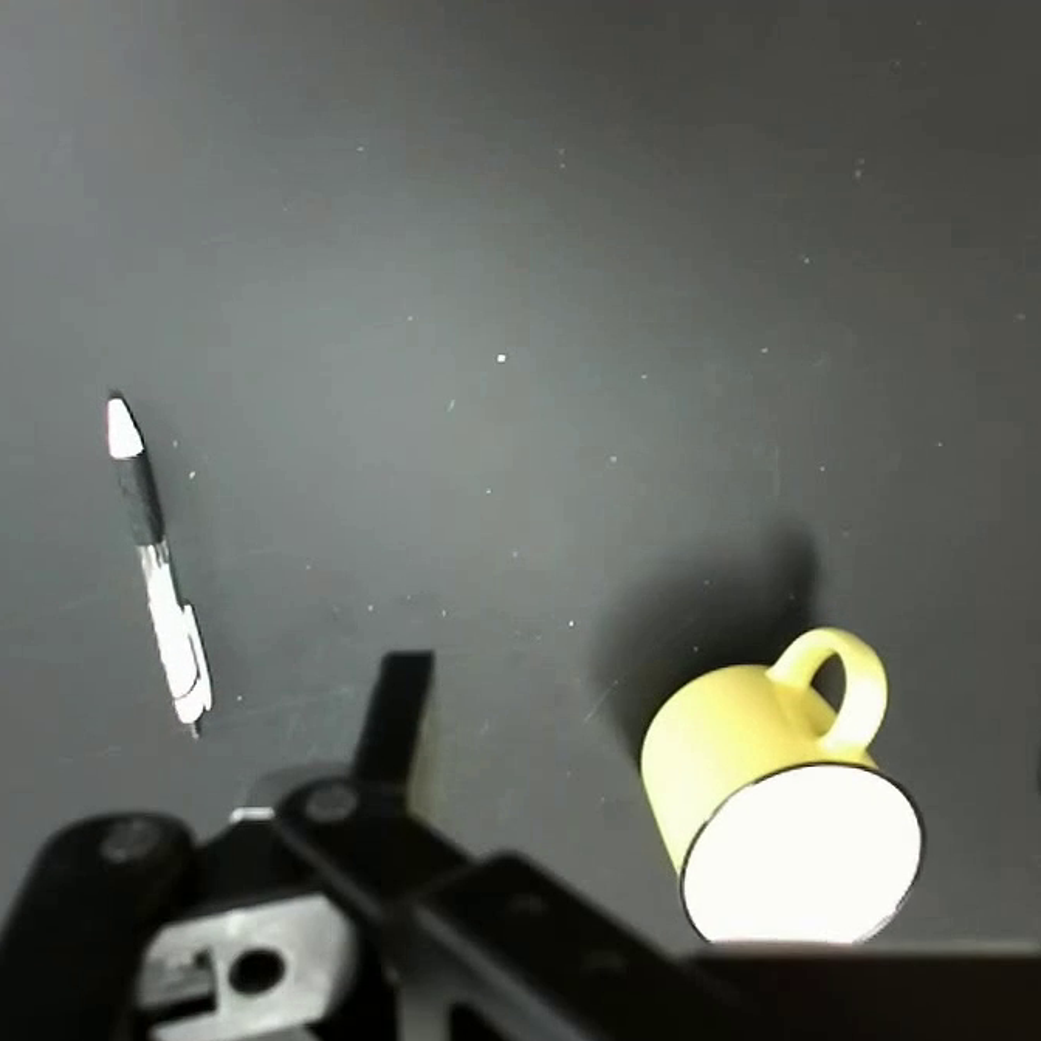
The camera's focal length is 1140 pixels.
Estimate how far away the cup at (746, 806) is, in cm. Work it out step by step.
Real span ≈ 8.9 cm
Edges: (657, 828), (883, 774)
Apparent span = √((883 - 657)² + (828 - 774)²) = 232 px
Distance = focal length × real span / apparent span = 1140 × 8.9 / 232 = 43.7 cm
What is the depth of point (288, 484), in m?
0.425
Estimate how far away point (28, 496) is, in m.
0.411
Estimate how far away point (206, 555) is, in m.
0.431
